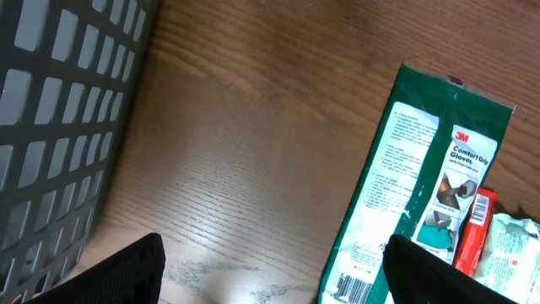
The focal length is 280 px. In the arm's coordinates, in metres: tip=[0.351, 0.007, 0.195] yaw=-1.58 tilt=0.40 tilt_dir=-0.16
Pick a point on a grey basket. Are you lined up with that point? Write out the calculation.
Grey basket: at (73, 41)
Where the gripper would land: (259, 171)
Gap right in the image ≈ -0.107 m
Gap up in the image ≈ 0.090 m
Image right, in the arm's axes = (cos(yaw), sin(yaw)) = (cos(-1.58), sin(-1.58)) = (-0.009, -1.000)
Image up, in the arm's axes = (-sin(yaw), cos(yaw)) = (1.000, -0.009)
Move = gap right × image right + gap up × image up = -0.107 × (-0.009, -1.000) + 0.090 × (1.000, -0.009) = (0.091, 0.106) m
New position = tip + move = (0.351, 0.007) + (0.091, 0.106) = (0.442, 0.113) m
Distance to move = √(0.091² + 0.106²) = 0.140 m
Lined up (within 0.02 m)? 0.140 ≥ 0.02, so no
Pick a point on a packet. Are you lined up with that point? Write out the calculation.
Packet: at (440, 135)
Where the gripper would land: (259, 171)
Gap right in the image ≈ 0.192 m
Gap up in the image ≈ 0.040 m
Image right, in the arm's axes = (cos(yaw), sin(yaw)) = (cos(-1.58), sin(-1.58)) = (-0.009, -1.000)
Image up, in the arm's axes = (-sin(yaw), cos(yaw)) = (1.000, -0.009)
Move = gap right × image right + gap up × image up = 0.192 × (-0.009, -1.000) + 0.040 × (1.000, -0.009) = (0.038, -0.192) m
New position = tip + move = (0.351, 0.007) + (0.038, -0.192) = (0.389, -0.185) m
Distance to move = √(0.038² + (-0.192)²) = 0.196 m
Lined up (within 0.02 m)? 0.196 ≥ 0.02, so no
